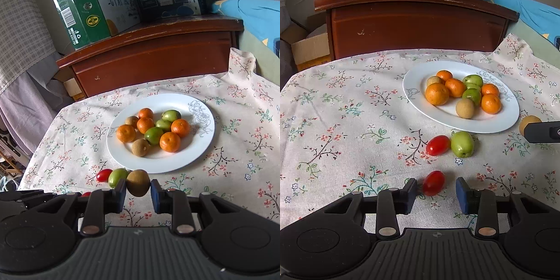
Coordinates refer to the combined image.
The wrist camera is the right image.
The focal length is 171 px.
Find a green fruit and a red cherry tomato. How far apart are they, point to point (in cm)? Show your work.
Green fruit: at (462, 143), depth ≈ 18.8 cm
Red cherry tomato: at (433, 183), depth ≈ 15.7 cm
Offset across the image ≈ 4.8 cm
Depth offset = 18.8 - 15.7 = 3.1 cm
Total distance = √(offset across the image² + depth offset²) = √(4.8² + 3.1²) = 5.7 cm
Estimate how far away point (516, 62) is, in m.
0.400
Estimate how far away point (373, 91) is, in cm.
25.8
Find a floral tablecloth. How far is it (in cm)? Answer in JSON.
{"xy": [346, 129], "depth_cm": 20.0}
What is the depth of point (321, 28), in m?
0.407
